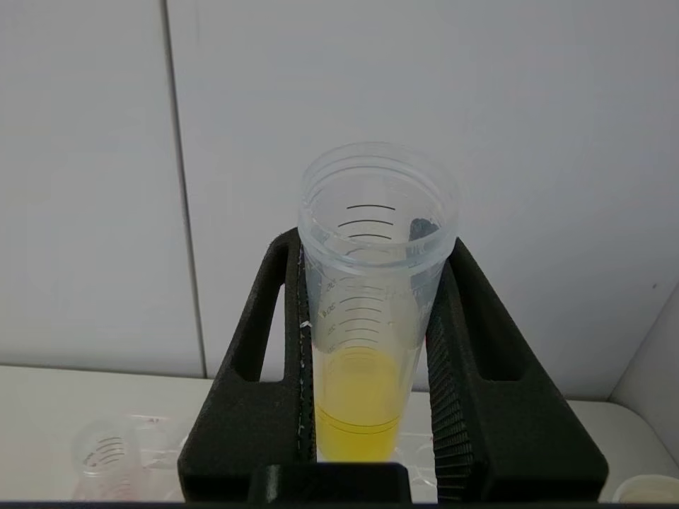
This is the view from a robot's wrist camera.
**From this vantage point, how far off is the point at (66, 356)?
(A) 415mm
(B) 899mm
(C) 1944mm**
A

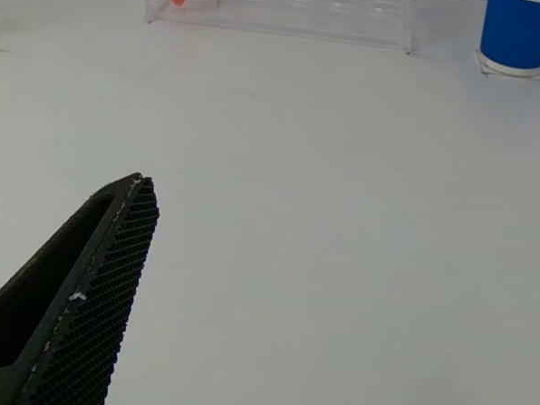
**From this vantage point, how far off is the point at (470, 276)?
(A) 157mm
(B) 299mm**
B

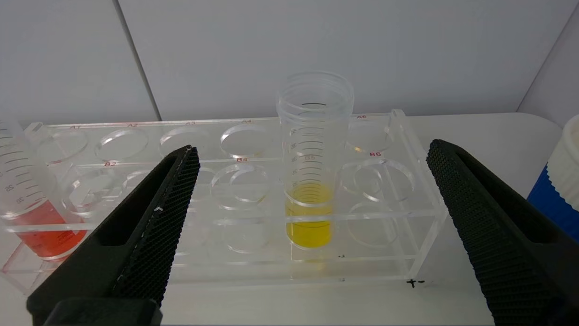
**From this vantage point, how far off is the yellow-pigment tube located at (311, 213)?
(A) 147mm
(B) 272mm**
A

